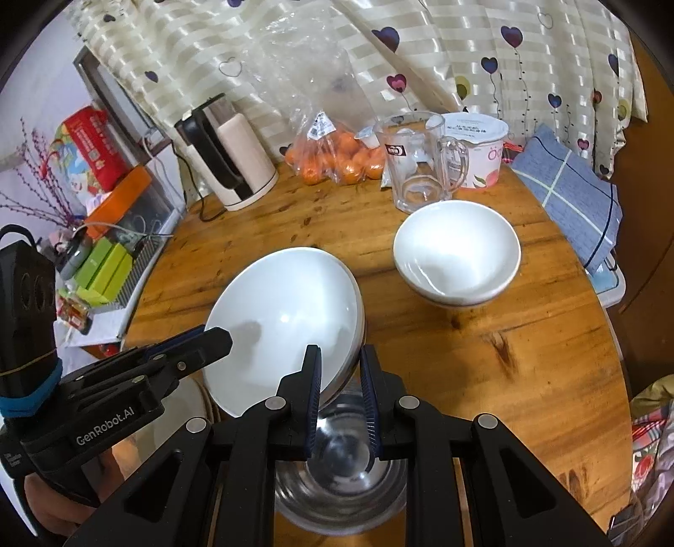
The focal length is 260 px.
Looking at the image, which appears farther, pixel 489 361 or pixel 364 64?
pixel 364 64

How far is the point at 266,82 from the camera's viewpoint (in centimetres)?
30.0

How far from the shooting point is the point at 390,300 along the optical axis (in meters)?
0.26

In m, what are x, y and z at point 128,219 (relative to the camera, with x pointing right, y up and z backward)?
(-0.616, 0.198, -0.566)

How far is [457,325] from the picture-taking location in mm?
217

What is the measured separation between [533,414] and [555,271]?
15.1cm

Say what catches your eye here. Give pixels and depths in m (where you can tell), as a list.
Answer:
- steel bowl [341, 496]: 0.159 m
- big round wooden table [525, 357]: 0.174 m
- striped curtain [422, 62]

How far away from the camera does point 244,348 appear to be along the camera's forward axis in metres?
0.17

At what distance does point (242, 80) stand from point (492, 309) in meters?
0.60

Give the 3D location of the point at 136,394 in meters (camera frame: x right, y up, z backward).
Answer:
(-0.082, -0.045, -0.075)

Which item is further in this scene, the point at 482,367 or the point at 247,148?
the point at 247,148

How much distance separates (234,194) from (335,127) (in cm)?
24.4

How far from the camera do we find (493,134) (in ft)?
0.79

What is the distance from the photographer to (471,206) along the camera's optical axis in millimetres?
213

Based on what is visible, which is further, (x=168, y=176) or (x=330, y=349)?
(x=168, y=176)

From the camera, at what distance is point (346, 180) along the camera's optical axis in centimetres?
39.9

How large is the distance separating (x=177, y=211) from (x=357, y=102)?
25.95 inches

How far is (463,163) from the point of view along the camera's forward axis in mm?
229
